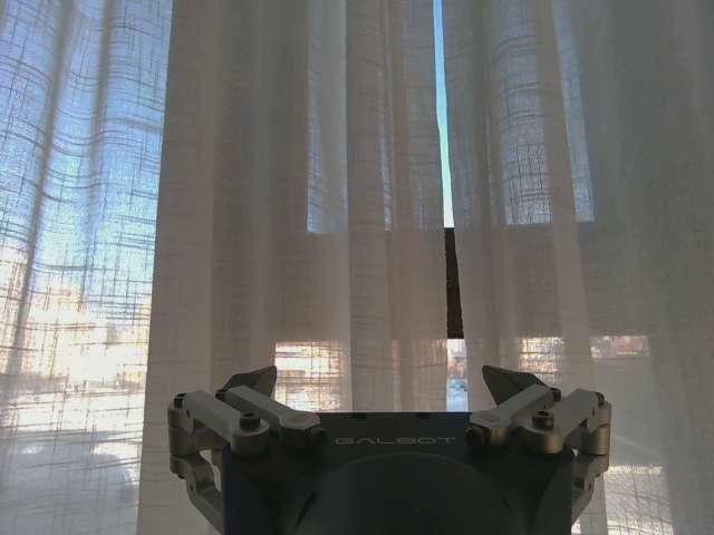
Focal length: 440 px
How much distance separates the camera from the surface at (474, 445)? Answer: 108 millimetres
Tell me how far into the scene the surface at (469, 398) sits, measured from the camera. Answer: 378 millimetres
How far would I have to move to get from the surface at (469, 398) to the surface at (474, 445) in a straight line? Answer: 285 millimetres
